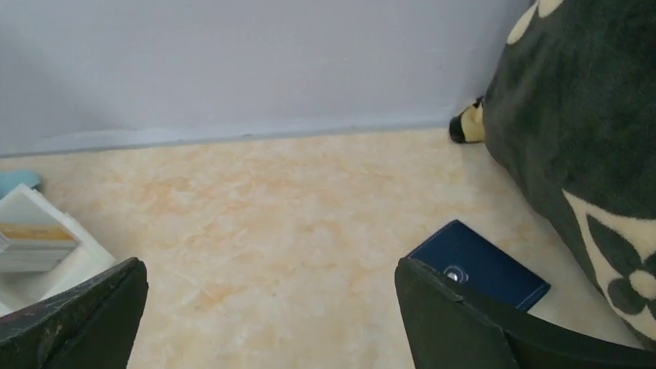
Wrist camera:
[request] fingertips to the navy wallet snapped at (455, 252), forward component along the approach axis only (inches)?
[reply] Around 5.9 inches forward.
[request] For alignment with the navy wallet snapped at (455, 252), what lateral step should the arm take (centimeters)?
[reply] For the navy wallet snapped at (455, 252): 17.1 centimeters right.
